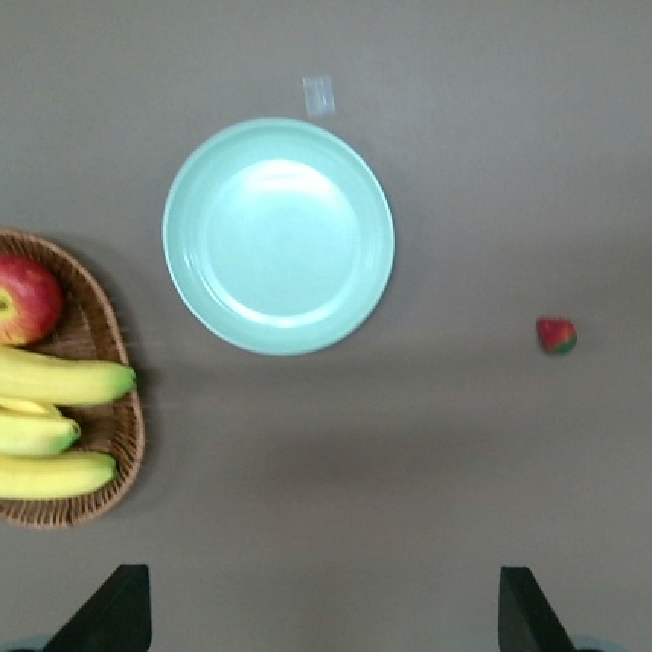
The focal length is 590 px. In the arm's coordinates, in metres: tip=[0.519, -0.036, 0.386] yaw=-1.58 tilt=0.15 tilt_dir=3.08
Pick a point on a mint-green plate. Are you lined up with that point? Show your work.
Mint-green plate: pixel (279, 235)
Where the gripper would land: (355, 326)
Offset right in the picture: about -0.067 m
Offset up in the picture: about 0.079 m
Picture right, in the arm's axes = (cos(yaw), sin(yaw)) = (cos(-1.58), sin(-1.58)) = (-0.009, -1.000)
Picture up, in the arm's axes = (-sin(yaw), cos(yaw)) = (1.000, -0.009)
Move = offset right * picture right + offset up * picture up = -0.067 * (-0.009, -1.000) + 0.079 * (1.000, -0.009) = (0.080, 0.066) m
New position = tip + move = (0.519, -0.036) + (0.080, 0.066) = (0.599, 0.030) m
Distance to move = sqrt(0.080^2 + 0.066^2) = 0.104 m
Lined up (within 0.02 m)? 0.104 >= 0.02, so no
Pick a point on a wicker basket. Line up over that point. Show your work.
Wicker basket: pixel (118, 442)
Where the gripper would land: (355, 326)
Offset right in the picture: about -0.222 m
Offset up in the picture: about -0.105 m
Picture right, in the arm's axes = (cos(yaw), sin(yaw)) = (cos(-1.58), sin(-1.58)) = (-0.009, -1.000)
Picture up, in the arm's axes = (-sin(yaw), cos(yaw)) = (1.000, -0.009)
Move = offset right * picture right + offset up * picture up = -0.222 * (-0.009, -1.000) + (-0.105) * (1.000, -0.009) = (-0.103, 0.223) m
New position = tip + move = (0.519, -0.036) + (-0.103, 0.223) = (0.416, 0.187) m
Distance to move = sqrt((-0.103)^2 + 0.223^2) = 0.246 m
Lined up already (within 0.02 m)? 0.246 >= 0.02, so no
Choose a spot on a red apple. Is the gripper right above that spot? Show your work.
Red apple: pixel (11, 299)
Where the gripper would land: (355, 326)
Offset right in the picture: about -0.273 m
Offset up in the picture: about 0.035 m
Picture right, in the arm's axes = (cos(yaw), sin(yaw)) = (cos(-1.58), sin(-1.58)) = (-0.009, -1.000)
Picture up, in the arm's axes = (-sin(yaw), cos(yaw)) = (1.000, -0.009)
Move = offset right * picture right + offset up * picture up = -0.273 * (-0.009, -1.000) + 0.035 * (1.000, -0.009) = (0.037, 0.273) m
New position = tip + move = (0.519, -0.036) + (0.037, 0.273) = (0.556, 0.237) m
Distance to move = sqrt(0.037^2 + 0.273^2) = 0.275 m
Lined up (within 0.02 m)? 0.275 >= 0.02, so no
